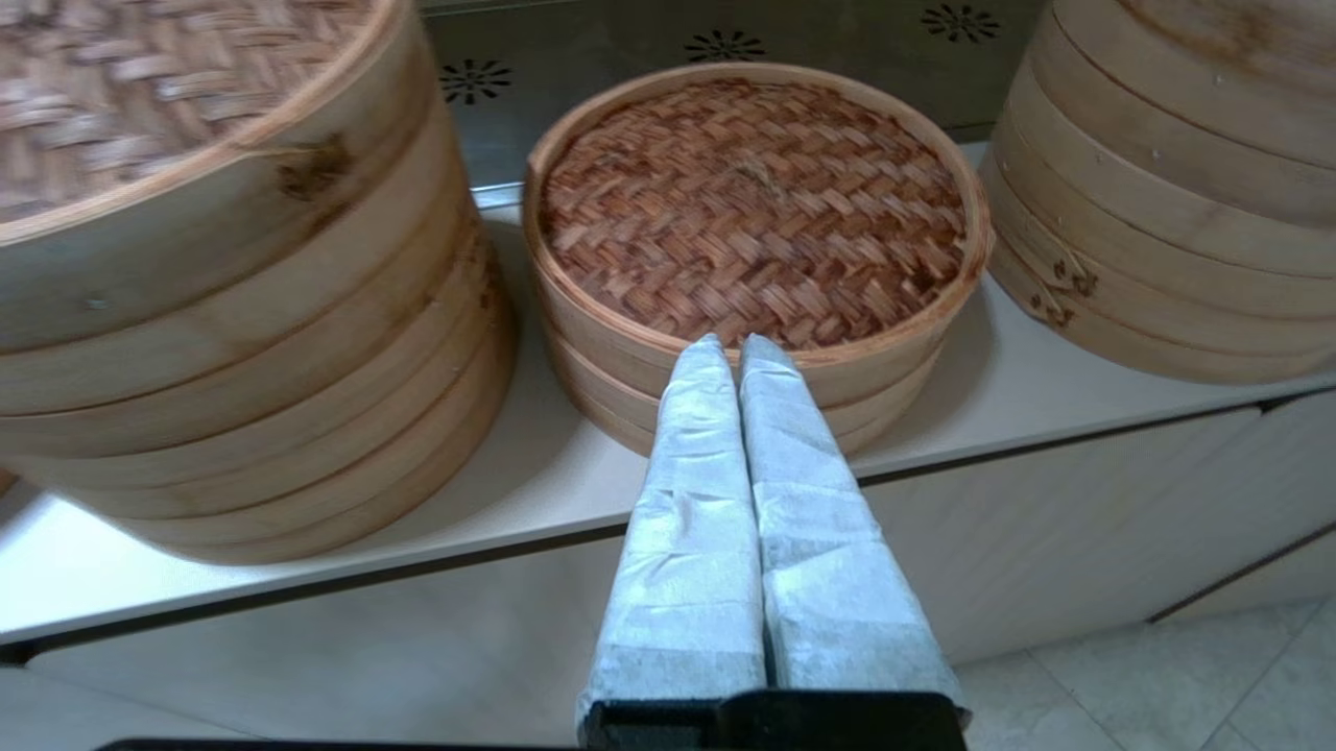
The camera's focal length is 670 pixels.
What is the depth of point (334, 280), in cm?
26.3
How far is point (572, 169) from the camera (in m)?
0.406
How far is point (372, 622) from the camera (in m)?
0.426
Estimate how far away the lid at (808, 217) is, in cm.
38.3
